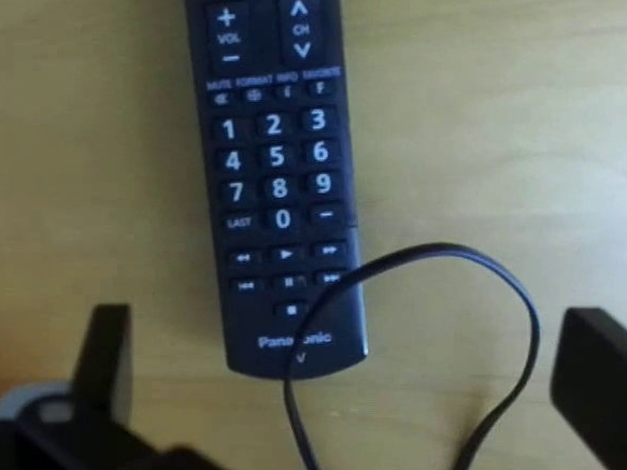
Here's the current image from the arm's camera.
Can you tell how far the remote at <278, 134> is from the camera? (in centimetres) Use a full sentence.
The remote at <278, 134> appears at a camera distance of 26 centimetres.

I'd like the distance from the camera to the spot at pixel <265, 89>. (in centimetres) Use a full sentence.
Seen from the camera, the spot at pixel <265, 89> lies at a depth of 26 centimetres.

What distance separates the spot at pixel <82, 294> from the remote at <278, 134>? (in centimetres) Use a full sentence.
The straight-line distance between the spot at pixel <82, 294> and the remote at <278, 134> is 10 centimetres.

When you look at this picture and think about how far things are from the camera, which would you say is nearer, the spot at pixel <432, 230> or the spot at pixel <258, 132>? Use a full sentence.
When the spot at pixel <432, 230> and the spot at pixel <258, 132> are compared by distance to the camera, the closer is the spot at pixel <258, 132>.

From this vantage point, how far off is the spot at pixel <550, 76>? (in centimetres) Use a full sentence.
The camera depth at the spot at pixel <550, 76> is 29 centimetres.

